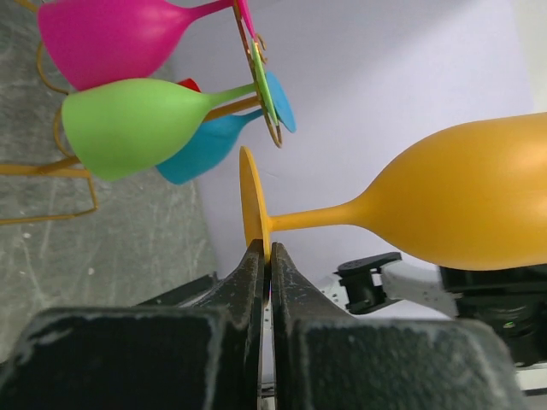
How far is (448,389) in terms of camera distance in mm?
32

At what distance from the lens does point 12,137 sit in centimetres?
42.0

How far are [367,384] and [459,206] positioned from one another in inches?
5.41

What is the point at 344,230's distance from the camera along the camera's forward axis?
0.872m

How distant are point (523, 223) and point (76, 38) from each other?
0.329m

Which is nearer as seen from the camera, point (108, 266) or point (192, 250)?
point (108, 266)

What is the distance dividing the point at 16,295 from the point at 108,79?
27.5 cm

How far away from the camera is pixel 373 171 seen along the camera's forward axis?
2.791 ft

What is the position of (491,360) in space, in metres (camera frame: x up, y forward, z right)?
(-0.015, 0.033, 0.022)

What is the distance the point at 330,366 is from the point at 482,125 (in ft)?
0.549

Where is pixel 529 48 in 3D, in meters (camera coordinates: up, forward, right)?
(0.369, 0.766, 0.596)

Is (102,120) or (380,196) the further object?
(102,120)

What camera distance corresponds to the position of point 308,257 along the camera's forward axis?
0.894 meters

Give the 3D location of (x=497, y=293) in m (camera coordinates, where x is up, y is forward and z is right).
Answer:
(-0.079, 0.303, 0.207)

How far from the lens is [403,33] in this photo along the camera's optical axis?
824 millimetres

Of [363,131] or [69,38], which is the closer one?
[69,38]

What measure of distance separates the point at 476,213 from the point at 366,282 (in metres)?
0.449

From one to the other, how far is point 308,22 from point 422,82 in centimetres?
33.7

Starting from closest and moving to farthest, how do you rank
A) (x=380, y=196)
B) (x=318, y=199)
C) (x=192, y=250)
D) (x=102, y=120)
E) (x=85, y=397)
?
(x=85, y=397)
(x=380, y=196)
(x=102, y=120)
(x=192, y=250)
(x=318, y=199)

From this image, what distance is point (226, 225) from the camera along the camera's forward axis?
3.046 ft

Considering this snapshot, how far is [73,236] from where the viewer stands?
472mm

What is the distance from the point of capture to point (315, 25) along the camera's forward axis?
0.877 meters

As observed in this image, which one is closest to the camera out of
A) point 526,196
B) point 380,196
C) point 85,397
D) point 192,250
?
point 85,397
